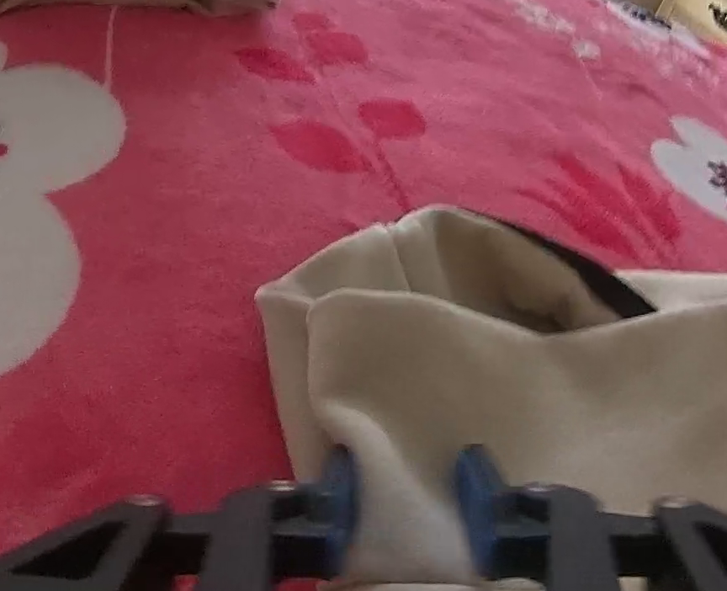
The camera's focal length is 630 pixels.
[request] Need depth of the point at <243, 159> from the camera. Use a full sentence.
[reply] The camera sees the point at <243, 159> at a depth of 27.8 centimeters.
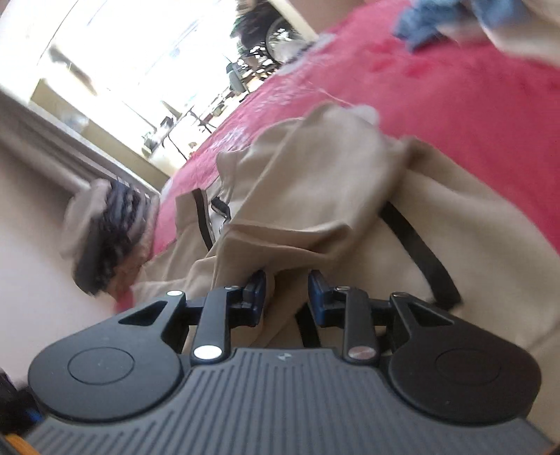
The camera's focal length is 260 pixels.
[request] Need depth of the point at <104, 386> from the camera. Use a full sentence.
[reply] The camera sees the point at <104, 386> at a depth of 3.9 centimeters.
